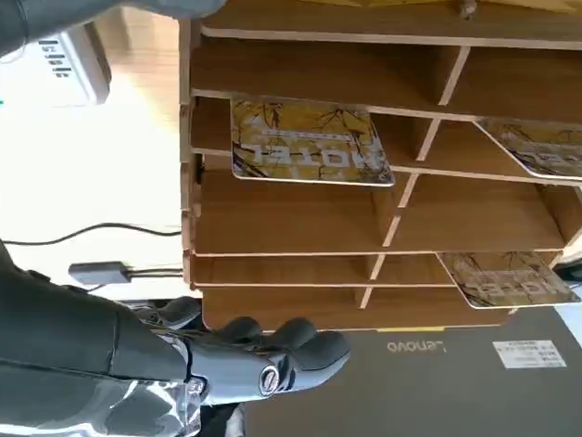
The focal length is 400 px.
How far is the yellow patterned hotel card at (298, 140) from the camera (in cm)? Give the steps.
Real span ≈ 5.3 cm
Endpoints: (231, 137), (381, 145)
Span in the image = √((381 − 231)² + (145 − 137)²) = 150 px
Distance = focal length × real span ÷ span in the image = 400 × 5.3 ÷ 150 = 14.1 cm
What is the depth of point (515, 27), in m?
0.142
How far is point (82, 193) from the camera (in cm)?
36.5
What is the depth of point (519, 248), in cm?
20.8
